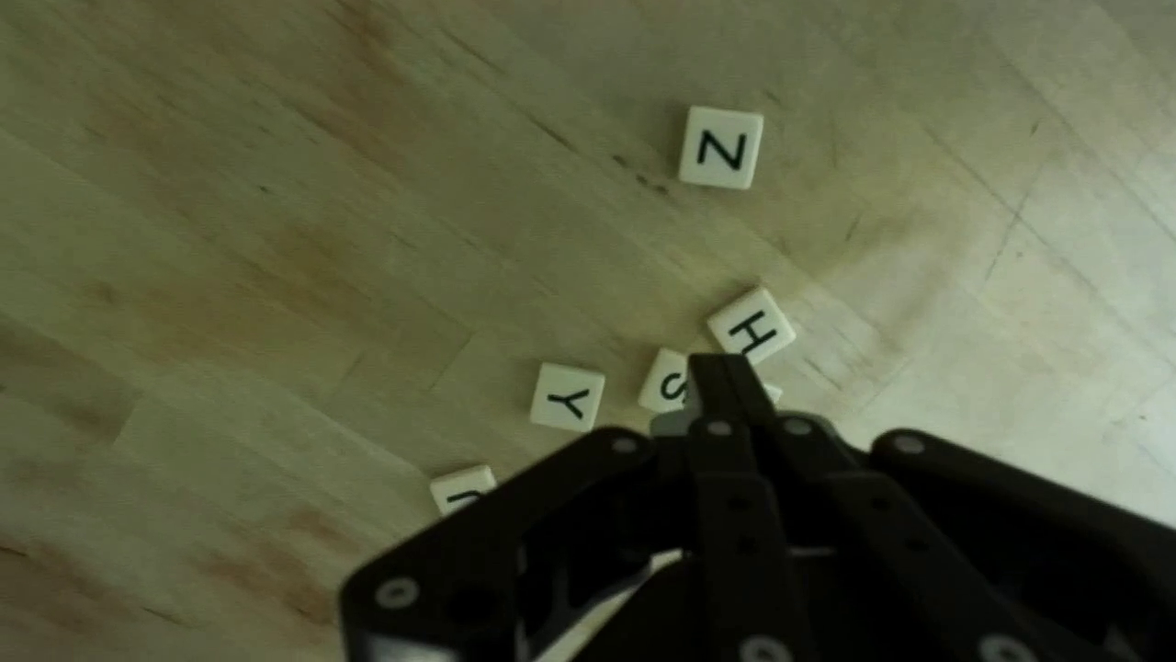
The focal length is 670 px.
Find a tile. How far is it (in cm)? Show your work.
Pixel: (720, 145)
Endpoints: (683, 143), (757, 153)
Size in the image = √((757 − 683)² + (153 − 143)²) = 75 px
Actual size ≈ 1.9 cm
Distance = focal length × actual size / size in the image = 670 × 1.9 / 75 = 17.0 cm
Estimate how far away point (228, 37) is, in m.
0.161
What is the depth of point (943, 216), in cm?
18.4
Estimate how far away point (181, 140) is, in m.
0.169
